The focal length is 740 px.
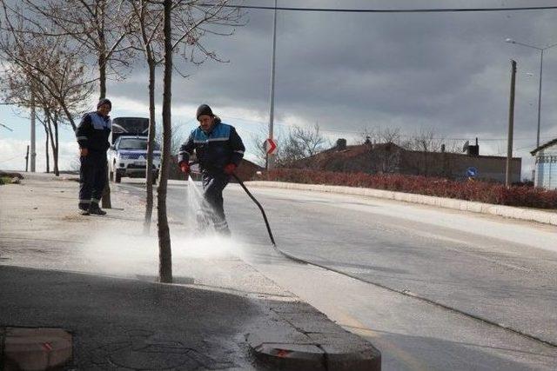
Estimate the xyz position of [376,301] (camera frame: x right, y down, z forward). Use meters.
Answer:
(0.95, 1.12, 7.16)

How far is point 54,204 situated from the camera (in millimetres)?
15922

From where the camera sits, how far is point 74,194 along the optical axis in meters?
20.2

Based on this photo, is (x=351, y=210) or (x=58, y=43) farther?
(x=351, y=210)

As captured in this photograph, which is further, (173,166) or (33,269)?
(173,166)

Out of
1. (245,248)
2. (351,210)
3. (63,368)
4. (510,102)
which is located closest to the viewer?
(63,368)

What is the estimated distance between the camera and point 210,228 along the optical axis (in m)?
10.9

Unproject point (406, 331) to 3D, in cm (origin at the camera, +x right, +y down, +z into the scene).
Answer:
(103, 117, 591)

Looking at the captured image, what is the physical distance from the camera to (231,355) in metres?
4.68

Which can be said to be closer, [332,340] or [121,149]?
[332,340]

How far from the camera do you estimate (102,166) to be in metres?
13.3

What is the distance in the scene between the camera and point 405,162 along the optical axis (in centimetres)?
6869

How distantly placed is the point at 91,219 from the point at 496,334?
8.51 metres

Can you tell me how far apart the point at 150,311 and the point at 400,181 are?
77.6ft

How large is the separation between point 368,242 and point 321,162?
56243mm

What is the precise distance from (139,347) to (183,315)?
894 millimetres

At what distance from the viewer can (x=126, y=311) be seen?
5477 millimetres

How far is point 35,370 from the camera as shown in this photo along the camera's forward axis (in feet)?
13.8

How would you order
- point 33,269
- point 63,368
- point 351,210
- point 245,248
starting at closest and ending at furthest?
point 63,368
point 33,269
point 245,248
point 351,210

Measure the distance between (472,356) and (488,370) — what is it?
0.33 meters

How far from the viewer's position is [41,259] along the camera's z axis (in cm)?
796

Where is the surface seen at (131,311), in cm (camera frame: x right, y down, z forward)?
(-109, 94, 549)

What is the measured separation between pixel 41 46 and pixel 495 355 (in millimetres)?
14135
